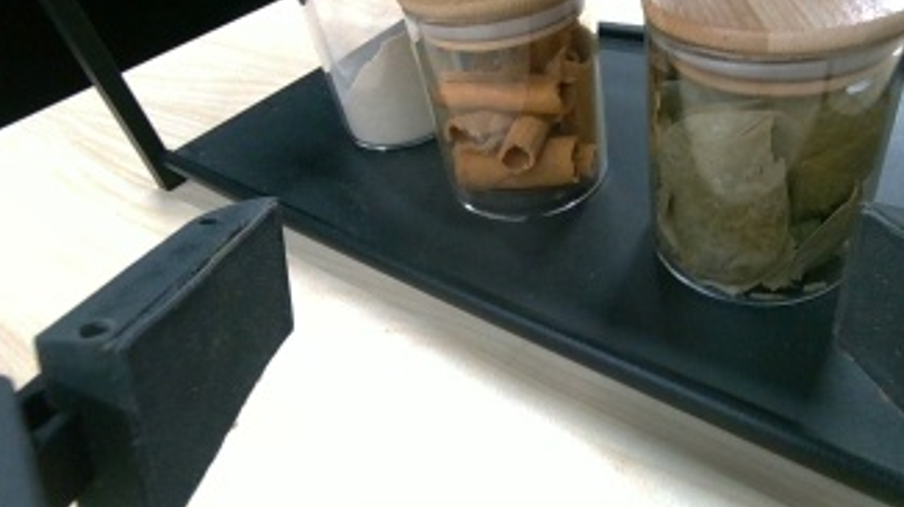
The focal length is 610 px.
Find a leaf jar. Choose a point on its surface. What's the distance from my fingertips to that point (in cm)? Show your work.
Where the fingertips would meet: pixel (552, 217), depth ~ 11.2 cm
Leaf jar: pixel (775, 134), depth ~ 14.7 cm
Ahead = object depth - fingertip depth = 14.7 - 11.2 = 3.5 cm
Right of the fingertips ~ 5.7 cm
Down from the fingertips ~ -1.8 cm
Total distance = sqrt(ahead**2 + right**2 + down**2) = sqrt(3.5**2 + 5.7**2 + (-1.8)**2) = 6.9 cm
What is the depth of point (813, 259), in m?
0.167
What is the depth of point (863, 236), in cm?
8.6
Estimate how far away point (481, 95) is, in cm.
19.6
